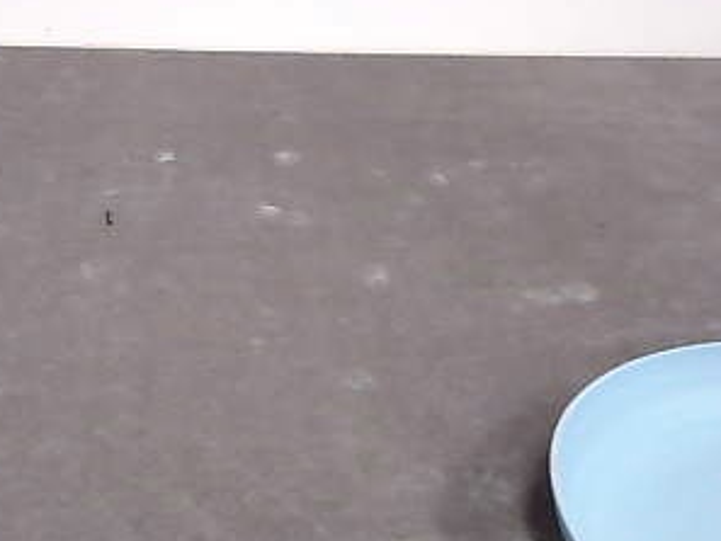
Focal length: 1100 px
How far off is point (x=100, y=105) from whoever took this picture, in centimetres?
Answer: 64.3 centimetres.
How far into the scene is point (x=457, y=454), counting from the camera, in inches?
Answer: 14.3 inches.
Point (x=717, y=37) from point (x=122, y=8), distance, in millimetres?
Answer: 409 millimetres.
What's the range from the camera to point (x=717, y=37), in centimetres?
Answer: 81.7 centimetres.
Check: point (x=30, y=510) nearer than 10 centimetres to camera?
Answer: Nope.
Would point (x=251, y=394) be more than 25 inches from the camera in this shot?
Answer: Nope.
